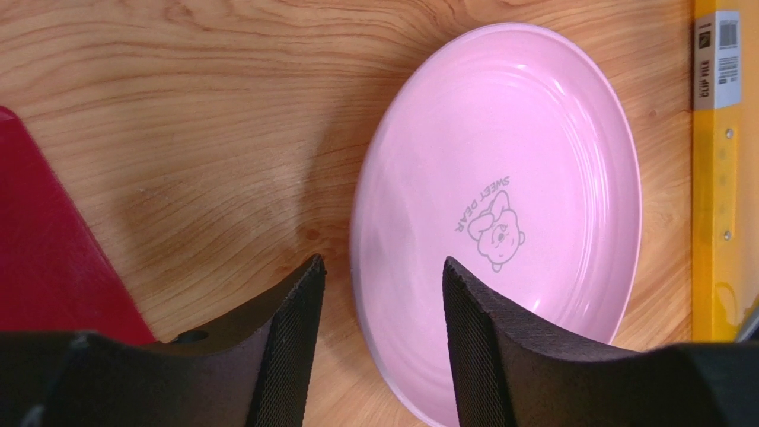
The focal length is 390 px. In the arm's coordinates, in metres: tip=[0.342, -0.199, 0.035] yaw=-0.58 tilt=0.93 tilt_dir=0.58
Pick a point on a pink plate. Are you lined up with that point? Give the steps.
Pink plate: pixel (499, 181)
Going straight down, the gripper lands at: (366, 260)
Offset right in the picture ≈ 0.080 m
Offset up in the picture ≈ 0.036 m
Picture right, in the arm's axes = (cos(yaw), sin(yaw)) = (cos(-0.58), sin(-0.58)) = (0.836, -0.548)
Picture up, in the arm's axes = (-sin(yaw), cos(yaw)) = (0.548, 0.836)
Move = offset right × picture right + offset up × picture up = 0.080 × (0.836, -0.548) + 0.036 × (0.548, 0.836) = (0.087, -0.014) m
Goal = tip + move = (0.342, -0.199) + (0.087, -0.014) = (0.429, -0.213) m
Length of the move = √(0.087² + (-0.014)²) = 0.088 m
Lined up (within 0.02 m)? 0.088 ≥ 0.02, so no
